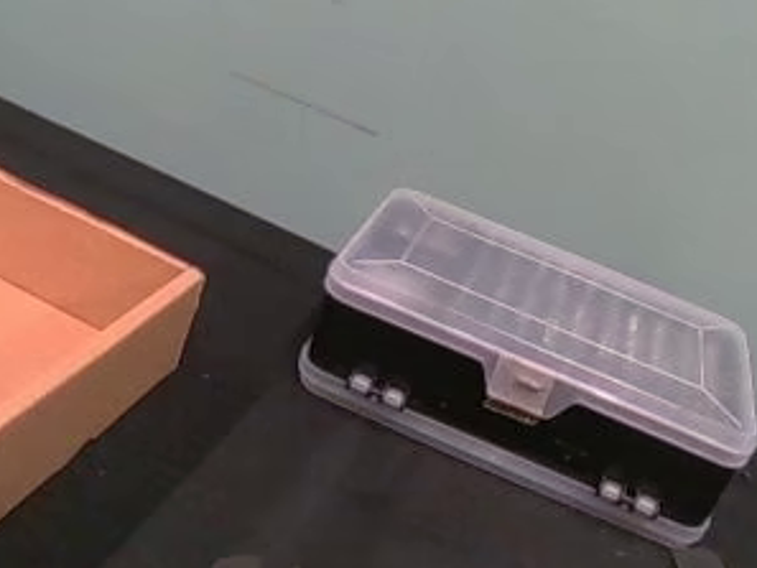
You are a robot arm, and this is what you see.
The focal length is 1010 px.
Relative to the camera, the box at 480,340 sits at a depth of 34.3 cm.
